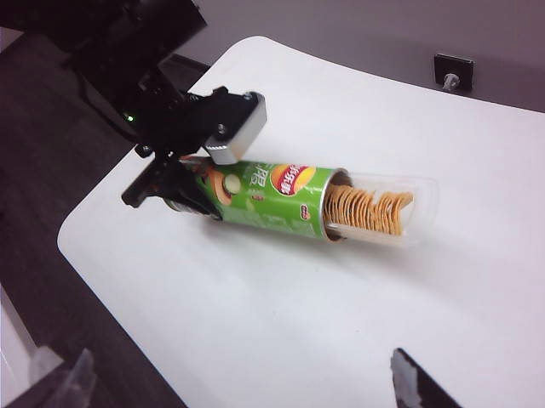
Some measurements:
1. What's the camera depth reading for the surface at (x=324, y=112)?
Roughly 51.9 cm from the viewpoint.
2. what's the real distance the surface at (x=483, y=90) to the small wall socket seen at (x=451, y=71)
The distance is about 8.1 cm.
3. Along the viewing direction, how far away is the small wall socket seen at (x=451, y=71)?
About 89.6 cm from the camera.
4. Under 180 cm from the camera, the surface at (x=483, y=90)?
Yes.
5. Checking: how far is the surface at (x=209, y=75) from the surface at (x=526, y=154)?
They're about 48.5 cm apart.
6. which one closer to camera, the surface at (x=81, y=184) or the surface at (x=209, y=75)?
the surface at (x=209, y=75)
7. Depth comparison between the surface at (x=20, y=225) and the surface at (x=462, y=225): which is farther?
The surface at (x=20, y=225) is more distant.
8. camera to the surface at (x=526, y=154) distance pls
It's roughly 38.9 cm from the lens.
